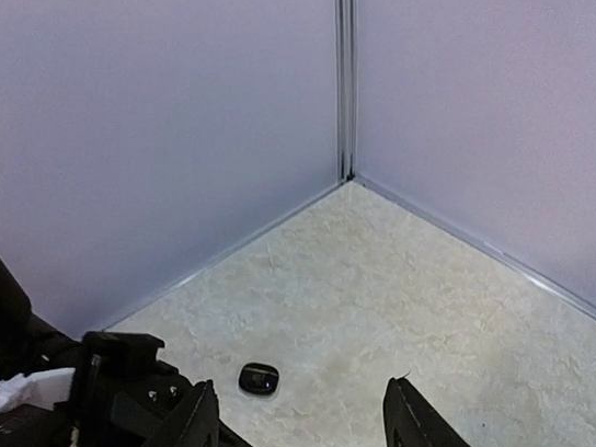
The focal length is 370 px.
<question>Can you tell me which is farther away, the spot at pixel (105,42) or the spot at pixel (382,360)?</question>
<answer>The spot at pixel (382,360)</answer>
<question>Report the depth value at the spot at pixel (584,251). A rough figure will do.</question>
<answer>504 mm</answer>
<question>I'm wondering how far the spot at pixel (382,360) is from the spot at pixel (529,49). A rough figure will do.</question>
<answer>506 mm</answer>
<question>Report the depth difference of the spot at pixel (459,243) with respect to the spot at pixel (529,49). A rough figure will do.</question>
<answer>233 mm</answer>
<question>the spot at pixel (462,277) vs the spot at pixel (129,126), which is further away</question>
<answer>The spot at pixel (462,277)</answer>
